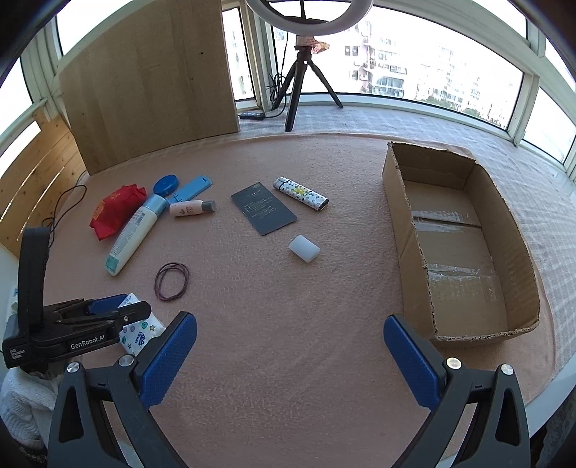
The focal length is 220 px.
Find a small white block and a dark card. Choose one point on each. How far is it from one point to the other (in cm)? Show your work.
Small white block: at (301, 246), depth ≈ 24.5 cm
Dark card: at (266, 213), depth ≈ 28.8 cm
Gap in the image plane ≈ 6.1 cm
Depth gap = 28.8 − 24.5 = 4.3 cm
Straight-line distance = √(gap in the image plane² + depth gap²) = √(6.1² + 4.3²) = 7.5 cm
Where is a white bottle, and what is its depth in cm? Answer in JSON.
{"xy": [140, 223], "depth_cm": 27.6}
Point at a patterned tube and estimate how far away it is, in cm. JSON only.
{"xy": [309, 197], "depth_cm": 28.5}
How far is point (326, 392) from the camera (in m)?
0.17
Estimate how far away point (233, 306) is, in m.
0.22
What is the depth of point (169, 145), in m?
0.45
